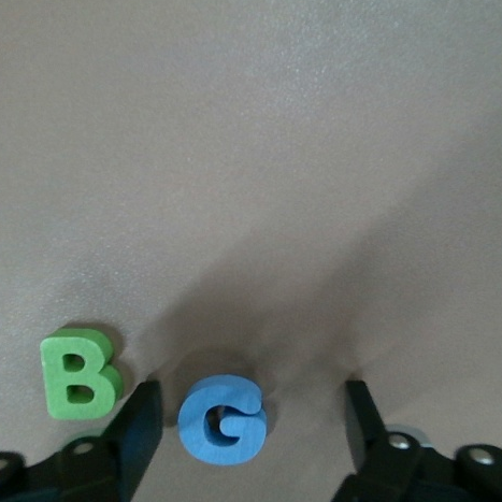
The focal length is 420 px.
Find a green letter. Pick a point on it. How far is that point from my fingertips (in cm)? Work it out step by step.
Where the fingertips would meet: at (252, 397), depth: about 16.4 cm
Green letter: at (82, 386), depth: about 15.0 cm
Ahead = object depth - fingertip depth = 15.0 - 16.4 = -1.4 cm
Right of the fingertips: about -6.1 cm
Down from the fingertips: about -0.9 cm
Total distance = sqrt(ahead^2 + right^2 + down^2) = sqrt((-1.4)^2 + (-6.1)^2 + (-0.9)^2) = 6.3 cm
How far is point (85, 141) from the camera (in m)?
0.138
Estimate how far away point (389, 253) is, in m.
0.142
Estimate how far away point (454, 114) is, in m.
0.134
